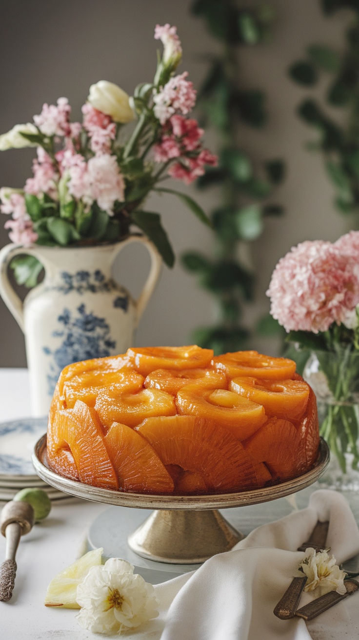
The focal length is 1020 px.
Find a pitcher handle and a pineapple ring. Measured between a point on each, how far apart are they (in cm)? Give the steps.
Pitcher handle: pixel (151, 275), depth ~ 151.1 cm
Pineapple ring: pixel (222, 409), depth ~ 97.2 cm
Gap across the image ~ 17.2 cm
Depth gap = 151.1 - 97.2 = 53.9 cm
Straight-line distance = sqrt(gap across the image**2 + depth gap**2) = sqrt(17.2**2 + 53.9**2) = 56.6 cm
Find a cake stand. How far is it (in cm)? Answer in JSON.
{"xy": [173, 514], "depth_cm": 106.7}
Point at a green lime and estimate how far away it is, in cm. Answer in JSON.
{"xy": [36, 502], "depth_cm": 113.9}
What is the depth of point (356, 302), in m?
1.18
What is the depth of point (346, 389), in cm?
123.0
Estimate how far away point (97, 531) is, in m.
1.11
